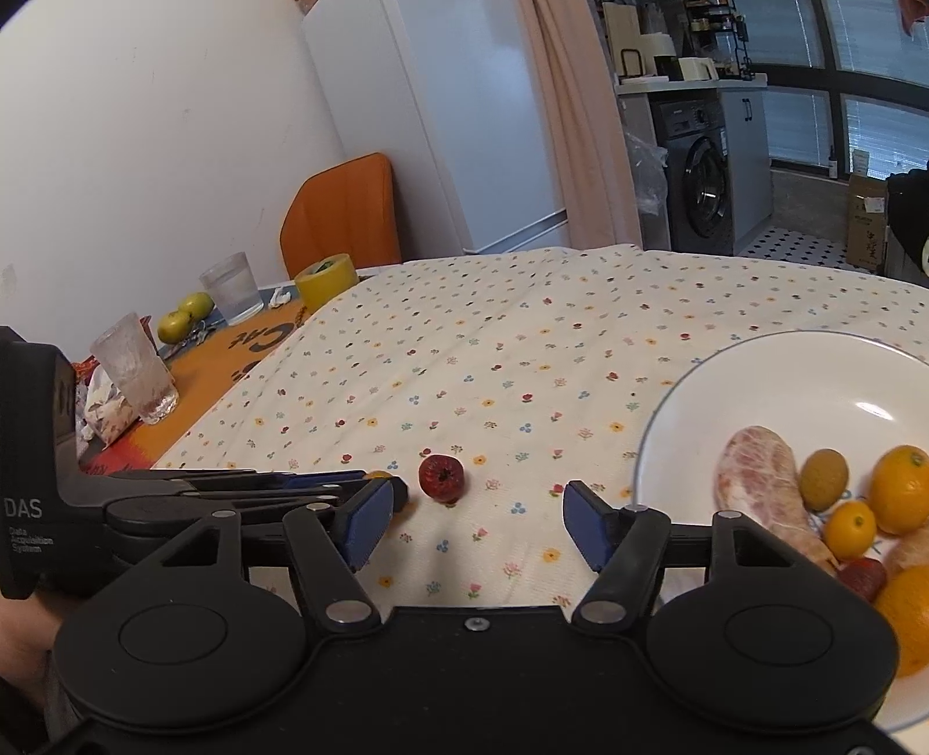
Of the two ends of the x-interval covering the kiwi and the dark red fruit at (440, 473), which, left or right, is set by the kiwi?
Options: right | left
right
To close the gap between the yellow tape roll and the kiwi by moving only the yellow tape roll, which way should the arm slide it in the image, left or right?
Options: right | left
right
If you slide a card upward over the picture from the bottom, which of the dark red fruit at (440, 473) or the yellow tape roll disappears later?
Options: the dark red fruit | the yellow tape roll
the yellow tape roll
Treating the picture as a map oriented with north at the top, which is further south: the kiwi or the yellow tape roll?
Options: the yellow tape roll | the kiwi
the kiwi
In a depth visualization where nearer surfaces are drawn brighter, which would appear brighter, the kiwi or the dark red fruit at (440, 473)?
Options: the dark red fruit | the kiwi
the kiwi
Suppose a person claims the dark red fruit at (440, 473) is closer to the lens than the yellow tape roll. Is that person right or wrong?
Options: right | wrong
right
